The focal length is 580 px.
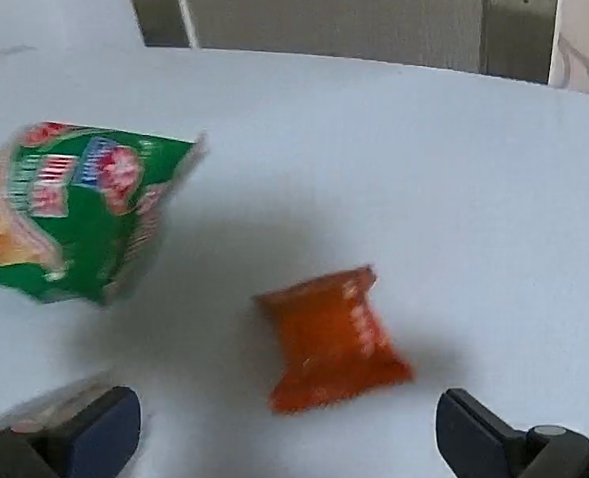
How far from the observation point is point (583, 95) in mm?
356

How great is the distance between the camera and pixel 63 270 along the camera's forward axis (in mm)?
261

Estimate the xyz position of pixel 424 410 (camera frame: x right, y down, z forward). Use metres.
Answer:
(0.052, 0.068, 0.226)

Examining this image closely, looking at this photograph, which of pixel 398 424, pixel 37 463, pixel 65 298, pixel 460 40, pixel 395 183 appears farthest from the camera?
pixel 460 40

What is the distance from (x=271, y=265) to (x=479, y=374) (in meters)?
0.112

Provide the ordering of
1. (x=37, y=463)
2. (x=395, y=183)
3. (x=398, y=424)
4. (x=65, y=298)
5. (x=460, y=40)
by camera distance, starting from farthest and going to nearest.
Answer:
(x=460, y=40) > (x=395, y=183) > (x=65, y=298) > (x=398, y=424) > (x=37, y=463)

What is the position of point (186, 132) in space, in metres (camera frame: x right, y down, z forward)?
(-0.069, -0.069, 0.376)

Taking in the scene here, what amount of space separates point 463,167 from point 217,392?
7.16 inches

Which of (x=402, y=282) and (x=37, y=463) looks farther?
(x=402, y=282)

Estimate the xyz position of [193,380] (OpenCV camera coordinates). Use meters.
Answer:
(-0.044, 0.061, 0.249)

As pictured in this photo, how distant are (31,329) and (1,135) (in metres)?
0.209

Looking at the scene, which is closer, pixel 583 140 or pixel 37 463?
pixel 37 463

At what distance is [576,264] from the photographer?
10.40 inches

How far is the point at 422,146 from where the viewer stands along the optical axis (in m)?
0.337

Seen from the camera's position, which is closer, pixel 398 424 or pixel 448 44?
pixel 398 424

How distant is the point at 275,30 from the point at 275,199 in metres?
0.257

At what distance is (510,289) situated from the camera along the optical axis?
10.25 inches

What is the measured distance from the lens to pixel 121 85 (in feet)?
1.428

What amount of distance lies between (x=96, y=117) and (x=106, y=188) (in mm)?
173

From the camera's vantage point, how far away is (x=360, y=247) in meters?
0.289

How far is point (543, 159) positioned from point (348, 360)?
17.8 centimetres

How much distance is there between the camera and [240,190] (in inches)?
12.99

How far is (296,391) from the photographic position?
225 millimetres
